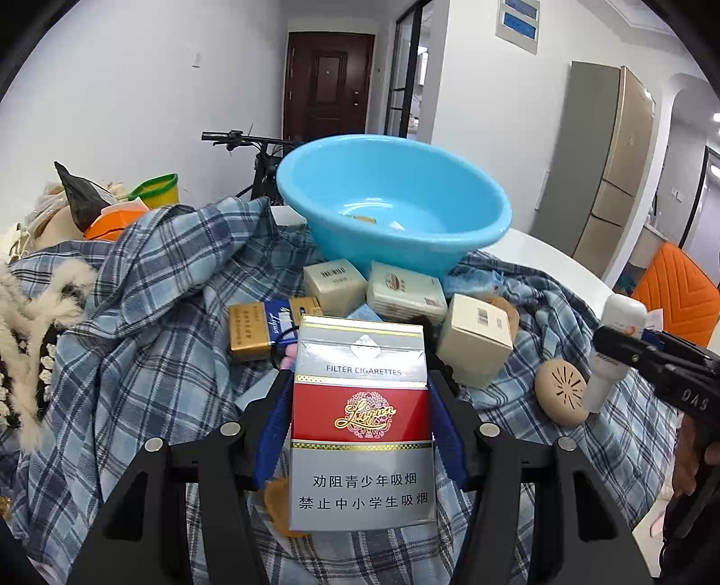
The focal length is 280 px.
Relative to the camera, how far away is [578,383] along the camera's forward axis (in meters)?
0.223

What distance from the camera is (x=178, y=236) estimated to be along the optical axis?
8.11 inches

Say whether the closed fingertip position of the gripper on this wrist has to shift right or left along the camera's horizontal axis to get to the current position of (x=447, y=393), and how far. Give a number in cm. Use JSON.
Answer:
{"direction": "right", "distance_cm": 3.4}

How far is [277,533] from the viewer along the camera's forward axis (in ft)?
0.389

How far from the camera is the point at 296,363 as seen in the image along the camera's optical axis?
0.103 metres

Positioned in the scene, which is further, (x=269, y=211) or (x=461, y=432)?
(x=269, y=211)

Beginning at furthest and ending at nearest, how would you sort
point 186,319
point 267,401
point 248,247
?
point 248,247
point 186,319
point 267,401

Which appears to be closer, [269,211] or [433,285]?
[433,285]

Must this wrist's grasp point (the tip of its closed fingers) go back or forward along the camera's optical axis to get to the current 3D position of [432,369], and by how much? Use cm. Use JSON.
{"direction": "forward", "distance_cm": 8.4}

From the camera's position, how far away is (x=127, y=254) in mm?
185

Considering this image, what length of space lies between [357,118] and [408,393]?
4.312 m

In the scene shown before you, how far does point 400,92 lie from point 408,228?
101.56 inches

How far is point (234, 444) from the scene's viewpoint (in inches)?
2.66

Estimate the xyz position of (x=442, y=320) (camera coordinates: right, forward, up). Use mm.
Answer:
(78, 253, -16)

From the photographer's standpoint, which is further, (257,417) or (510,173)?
(510,173)

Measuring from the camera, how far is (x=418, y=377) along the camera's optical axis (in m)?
0.110

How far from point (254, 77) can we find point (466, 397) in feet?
8.759

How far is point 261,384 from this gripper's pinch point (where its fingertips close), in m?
0.109

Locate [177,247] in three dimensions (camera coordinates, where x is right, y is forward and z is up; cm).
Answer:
(-16.4, 20.6, 5.1)

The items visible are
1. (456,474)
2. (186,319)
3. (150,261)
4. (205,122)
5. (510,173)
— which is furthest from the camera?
(510,173)

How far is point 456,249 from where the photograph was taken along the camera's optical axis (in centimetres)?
23.8

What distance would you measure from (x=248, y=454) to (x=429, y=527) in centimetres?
15.4

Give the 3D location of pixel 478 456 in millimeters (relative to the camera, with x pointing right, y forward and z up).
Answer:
(35, 67, -45)

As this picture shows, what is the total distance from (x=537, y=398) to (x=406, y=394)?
0.693ft

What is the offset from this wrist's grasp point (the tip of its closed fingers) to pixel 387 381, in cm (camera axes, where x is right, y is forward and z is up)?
(1.1, -2.4, 0.4)

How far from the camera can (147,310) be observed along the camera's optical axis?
17.9 cm

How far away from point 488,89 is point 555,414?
5.800 ft
